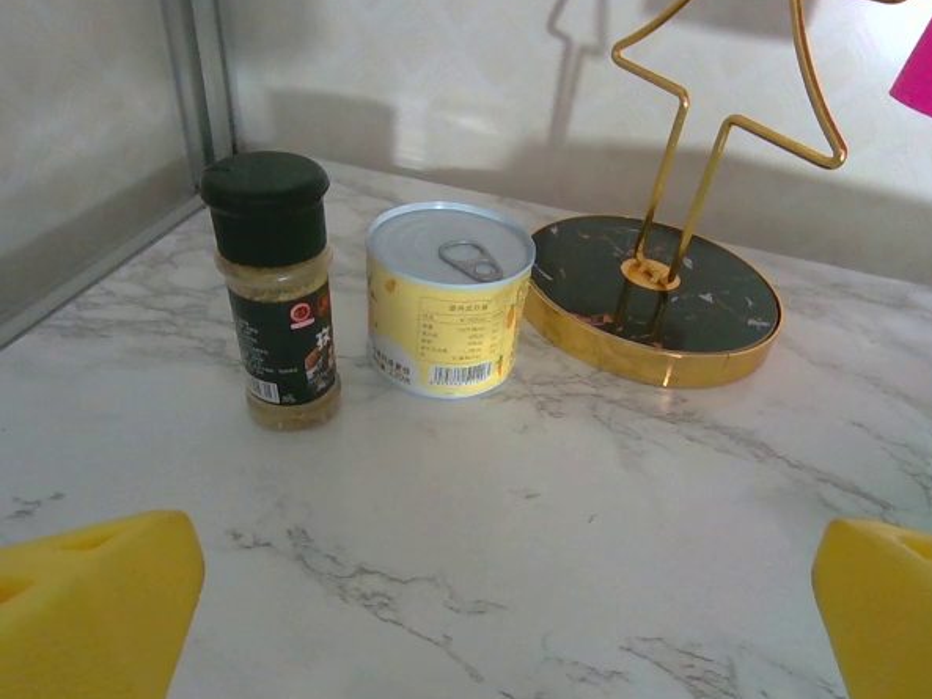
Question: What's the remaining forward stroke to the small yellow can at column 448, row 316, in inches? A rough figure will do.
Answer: I'd say 6 in.

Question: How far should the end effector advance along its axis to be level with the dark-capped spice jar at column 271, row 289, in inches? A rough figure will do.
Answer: Something like 5 in.

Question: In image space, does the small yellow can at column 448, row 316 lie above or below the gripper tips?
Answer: In the photo, the small yellow can at column 448, row 316 is above the gripper tips.

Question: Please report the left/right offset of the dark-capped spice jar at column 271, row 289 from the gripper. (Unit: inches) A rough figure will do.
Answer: Maybe 3 in to the left.

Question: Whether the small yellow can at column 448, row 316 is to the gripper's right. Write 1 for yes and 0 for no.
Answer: 0

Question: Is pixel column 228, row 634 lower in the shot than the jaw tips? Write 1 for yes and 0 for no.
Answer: 1.

